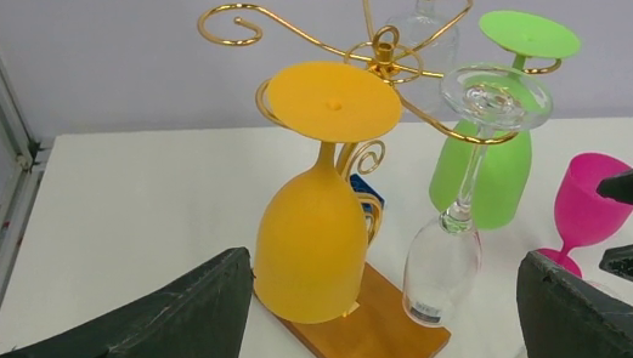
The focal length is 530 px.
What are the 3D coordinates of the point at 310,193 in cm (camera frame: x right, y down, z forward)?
(-0.3, 0.9, 33.4)

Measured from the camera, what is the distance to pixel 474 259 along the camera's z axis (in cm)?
38.0

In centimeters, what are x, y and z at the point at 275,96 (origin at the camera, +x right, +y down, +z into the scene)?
(-2.2, -4.5, 29.4)

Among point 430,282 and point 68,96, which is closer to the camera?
point 430,282

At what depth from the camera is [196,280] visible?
0.119 m

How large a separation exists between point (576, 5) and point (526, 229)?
14.07 inches

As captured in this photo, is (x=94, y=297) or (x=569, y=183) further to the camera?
(x=94, y=297)

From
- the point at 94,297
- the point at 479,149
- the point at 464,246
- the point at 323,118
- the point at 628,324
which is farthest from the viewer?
the point at 94,297

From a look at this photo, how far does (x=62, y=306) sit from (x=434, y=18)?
0.483 meters

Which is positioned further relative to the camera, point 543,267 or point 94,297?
point 94,297

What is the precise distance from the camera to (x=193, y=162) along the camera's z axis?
2.511 ft

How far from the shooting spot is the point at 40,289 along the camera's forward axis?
0.604m

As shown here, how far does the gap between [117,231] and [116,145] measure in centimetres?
16.7

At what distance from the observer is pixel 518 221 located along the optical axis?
0.704 m

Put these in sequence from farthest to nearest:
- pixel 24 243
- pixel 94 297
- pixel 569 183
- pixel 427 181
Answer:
pixel 427 181 > pixel 24 243 > pixel 94 297 > pixel 569 183

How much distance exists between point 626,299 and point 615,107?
43.8 centimetres

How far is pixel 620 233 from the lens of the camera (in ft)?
2.276

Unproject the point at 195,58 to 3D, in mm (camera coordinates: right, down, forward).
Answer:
(-165, -166, 758)

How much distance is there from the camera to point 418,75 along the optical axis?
0.380 m

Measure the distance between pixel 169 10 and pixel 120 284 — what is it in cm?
35.1

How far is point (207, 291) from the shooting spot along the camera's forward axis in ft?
0.381

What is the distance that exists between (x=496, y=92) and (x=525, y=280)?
0.194 metres

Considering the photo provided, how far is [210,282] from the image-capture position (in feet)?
0.392
